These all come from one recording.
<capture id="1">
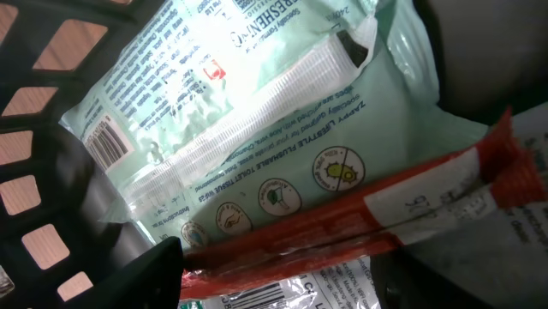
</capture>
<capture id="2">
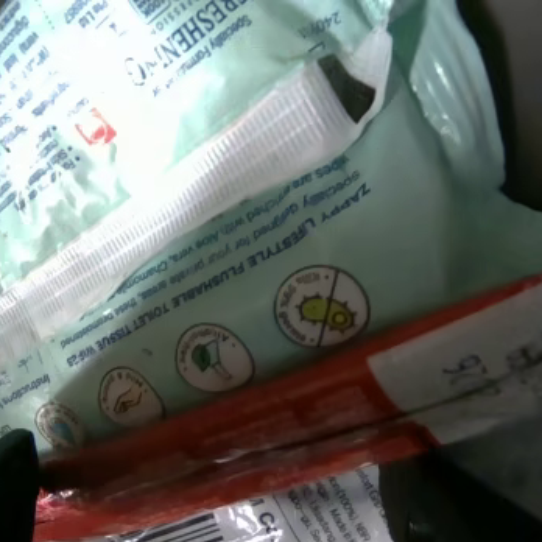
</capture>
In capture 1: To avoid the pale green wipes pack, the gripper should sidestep left.
